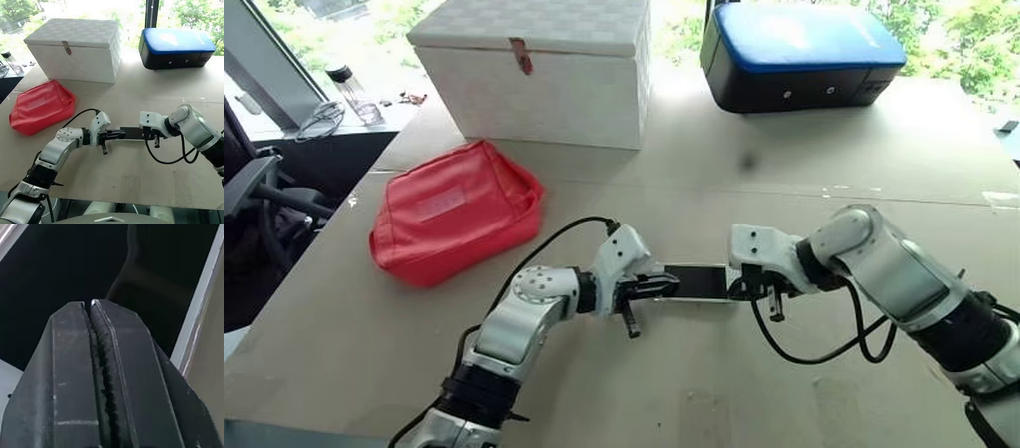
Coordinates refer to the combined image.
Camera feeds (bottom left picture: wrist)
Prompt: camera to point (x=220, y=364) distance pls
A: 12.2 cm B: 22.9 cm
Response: A

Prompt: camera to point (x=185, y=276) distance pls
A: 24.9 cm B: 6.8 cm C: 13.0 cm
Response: C

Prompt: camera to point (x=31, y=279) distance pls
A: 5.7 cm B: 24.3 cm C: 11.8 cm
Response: C

